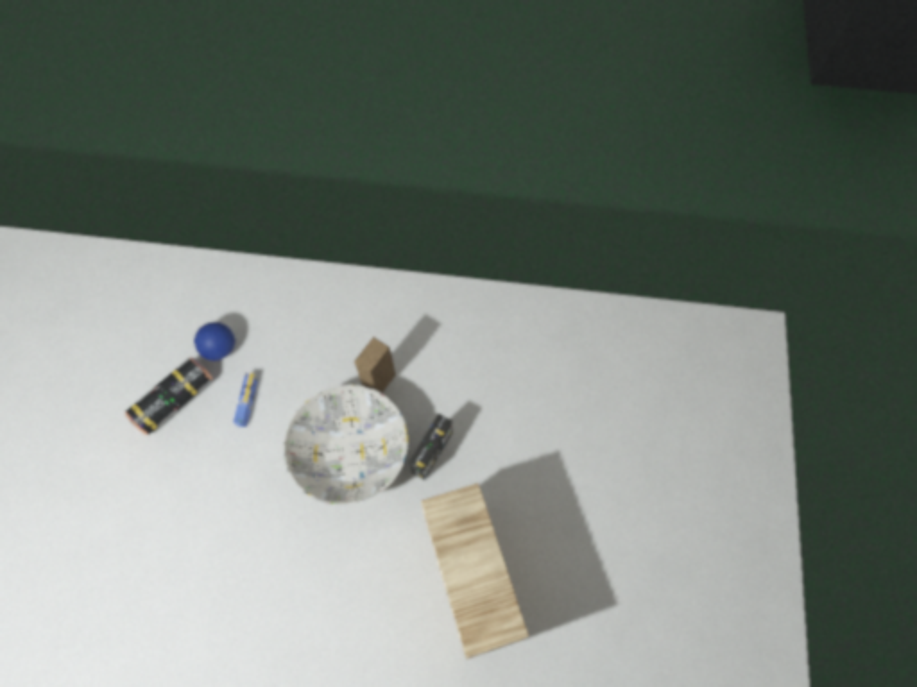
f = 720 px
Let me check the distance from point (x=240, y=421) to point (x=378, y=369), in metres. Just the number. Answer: 0.238
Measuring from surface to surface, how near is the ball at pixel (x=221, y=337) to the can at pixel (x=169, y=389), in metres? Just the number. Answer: 0.010
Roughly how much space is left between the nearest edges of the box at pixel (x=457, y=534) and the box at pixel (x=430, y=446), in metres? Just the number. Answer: 0.062
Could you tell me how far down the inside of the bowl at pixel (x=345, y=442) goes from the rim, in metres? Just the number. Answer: 0.065
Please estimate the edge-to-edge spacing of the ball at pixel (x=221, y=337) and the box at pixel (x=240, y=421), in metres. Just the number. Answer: 0.043
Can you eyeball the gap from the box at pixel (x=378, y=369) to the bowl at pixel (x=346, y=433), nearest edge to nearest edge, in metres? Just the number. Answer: 0.010
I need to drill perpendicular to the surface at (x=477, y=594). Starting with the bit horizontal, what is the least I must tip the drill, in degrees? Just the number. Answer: 90
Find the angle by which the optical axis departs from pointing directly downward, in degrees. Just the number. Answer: 25
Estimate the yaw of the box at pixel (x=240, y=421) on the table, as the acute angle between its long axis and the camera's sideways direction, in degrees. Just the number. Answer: 84
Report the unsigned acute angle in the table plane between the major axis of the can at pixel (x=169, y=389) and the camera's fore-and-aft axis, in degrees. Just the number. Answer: 44
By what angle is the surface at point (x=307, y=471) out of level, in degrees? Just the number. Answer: 52
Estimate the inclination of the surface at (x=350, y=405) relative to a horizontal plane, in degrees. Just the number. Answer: 52
